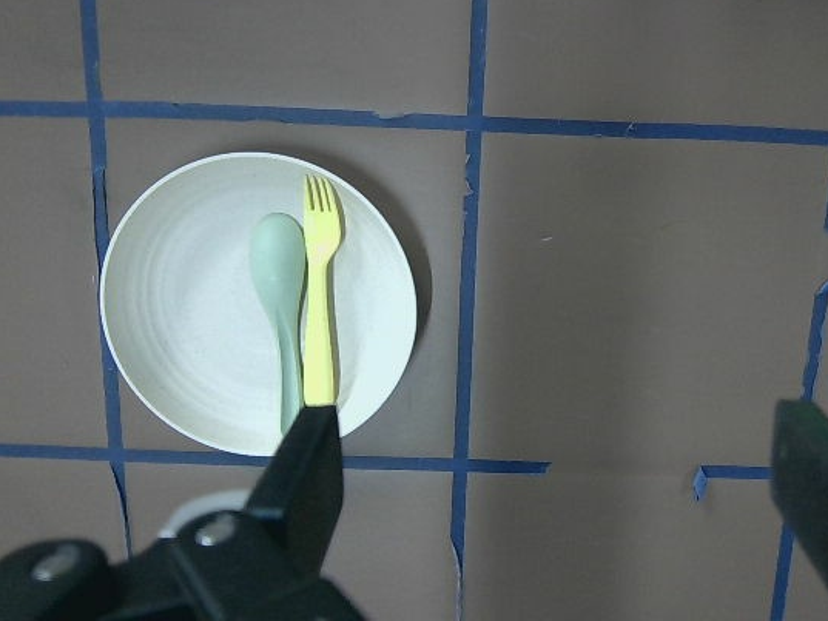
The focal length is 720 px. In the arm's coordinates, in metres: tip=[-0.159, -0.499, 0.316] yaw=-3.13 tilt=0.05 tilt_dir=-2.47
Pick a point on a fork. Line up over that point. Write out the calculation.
Fork: pixel (324, 224)
Spot straight below the gripper: (511, 224)
Error right in the picture ~ -0.119 m
Error up in the picture ~ 0.002 m
Picture right, in the arm's axes = (cos(yaw), sin(yaw)) = (cos(-3.13), sin(-3.13)) = (-1.000, -0.012)
Picture up, in the arm's axes = (-sin(yaw), cos(yaw)) = (0.012, -1.000)
Move = error right * picture right + error up * picture up = -0.119 * (-1.000, -0.012) + 0.002 * (0.012, -1.000) = (0.119, -0.001) m
Target = tip + move = (-0.159, -0.499) + (0.119, -0.001) = (-0.040, -0.500) m
Length of the move = sqrt(0.119**2 + (-0.001)**2) = 0.119 m
Lined up already (within 0.02 m)? 0.119 >= 0.02, so no
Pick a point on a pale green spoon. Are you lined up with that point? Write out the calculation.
Pale green spoon: pixel (276, 239)
Spot straight below the gripper: (511, 224)
Error right in the picture ~ -0.149 m
Error up in the picture ~ -0.006 m
Picture right, in the arm's axes = (cos(yaw), sin(yaw)) = (cos(-3.13), sin(-3.13)) = (-1.000, -0.012)
Picture up, in the arm's axes = (-sin(yaw), cos(yaw)) = (0.012, -1.000)
Move = error right * picture right + error up * picture up = -0.149 * (-1.000, -0.012) + (-0.006) * (0.012, -1.000) = (0.149, 0.008) m
Target = tip + move = (-0.159, -0.499) + (0.149, 0.008) = (-0.010, -0.491) m
Length of the move = sqrt(0.149**2 + 0.008**2) = 0.149 m
Lined up (within 0.02 m)? 0.149 >= 0.02, so no
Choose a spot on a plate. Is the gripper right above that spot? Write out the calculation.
Plate: pixel (190, 336)
Spot straight below the gripper: (511, 224)
Error right in the picture ~ -0.215 m
Error up in the picture ~ -0.073 m
Picture right, in the arm's axes = (cos(yaw), sin(yaw)) = (cos(-3.13), sin(-3.13)) = (-1.000, -0.012)
Picture up, in the arm's axes = (-sin(yaw), cos(yaw)) = (0.012, -1.000)
Move = error right * picture right + error up * picture up = -0.215 * (-1.000, -0.012) + (-0.073) * (0.012, -1.000) = (0.214, 0.076) m
Target = tip + move = (-0.159, -0.499) + (0.214, 0.076) = (0.055, -0.423) m
Length of the move = sqrt(0.214**2 + 0.076**2) = 0.227 m
Lined up (within 0.02 m)? 0.227 >= 0.02, so no
